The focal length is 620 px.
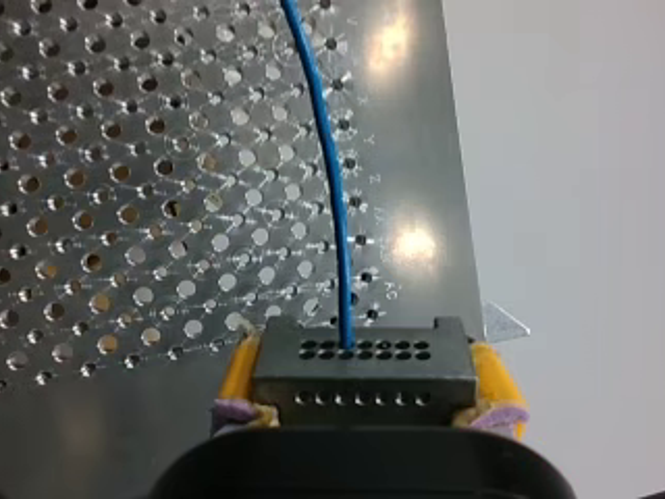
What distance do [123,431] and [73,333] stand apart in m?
0.05

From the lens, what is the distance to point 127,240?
303 millimetres

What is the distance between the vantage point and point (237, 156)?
311mm

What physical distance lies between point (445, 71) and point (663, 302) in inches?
8.19

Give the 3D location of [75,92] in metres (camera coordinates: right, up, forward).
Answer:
(-0.118, 0.072, 0.298)

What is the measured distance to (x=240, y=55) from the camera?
310 millimetres

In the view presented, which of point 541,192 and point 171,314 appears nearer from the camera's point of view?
point 171,314

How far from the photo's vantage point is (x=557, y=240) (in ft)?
1.22

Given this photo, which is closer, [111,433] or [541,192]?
[111,433]

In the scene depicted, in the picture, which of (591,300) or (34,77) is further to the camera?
(591,300)

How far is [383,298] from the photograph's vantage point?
1.070 ft

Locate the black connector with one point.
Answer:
(362, 391)

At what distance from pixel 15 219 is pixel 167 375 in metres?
0.10

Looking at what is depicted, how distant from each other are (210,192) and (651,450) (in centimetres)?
32.1

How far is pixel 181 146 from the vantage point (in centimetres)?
30.7

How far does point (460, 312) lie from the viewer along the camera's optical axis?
1.099 feet

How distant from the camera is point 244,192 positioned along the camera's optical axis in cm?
31.2

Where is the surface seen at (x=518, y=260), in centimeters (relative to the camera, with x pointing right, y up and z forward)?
(11.0, -0.7, 36.6)
